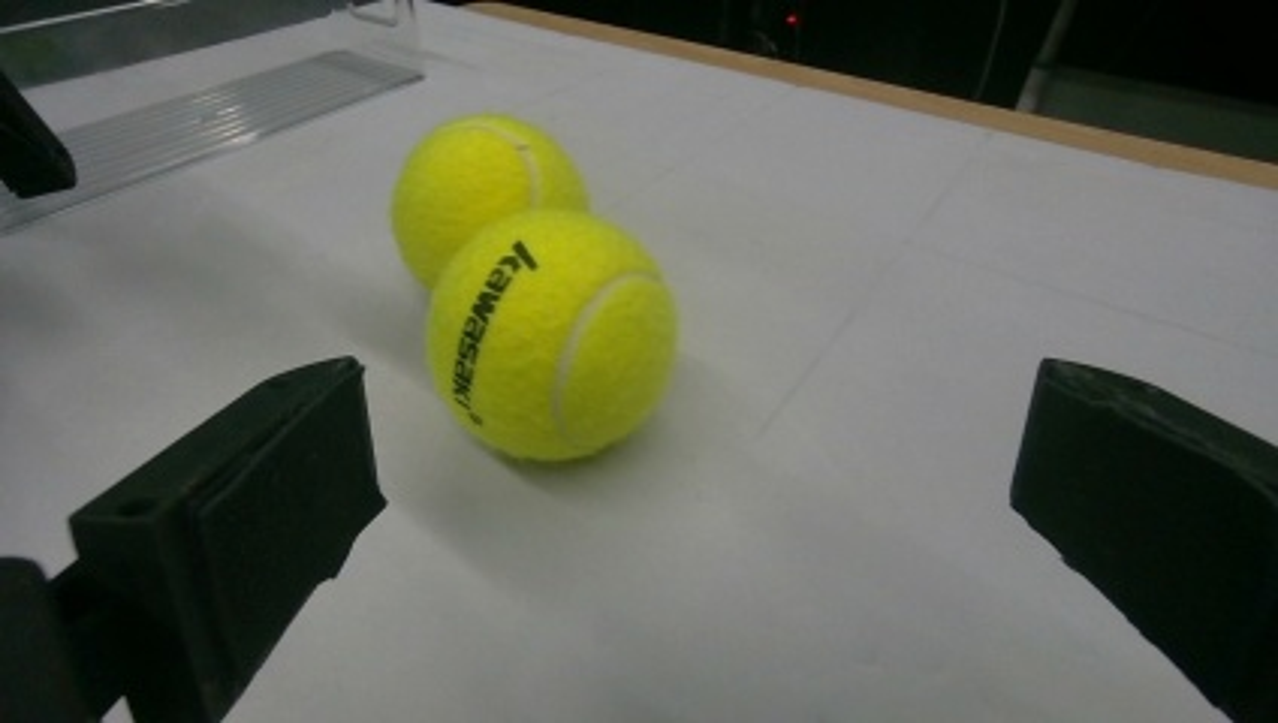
Can you tell whether the tennis ball at column 553, row 323 is broader than 100 mm?
Answer: no
Depth reading at the tennis ball at column 553, row 323 (mm)?
Answer: 147
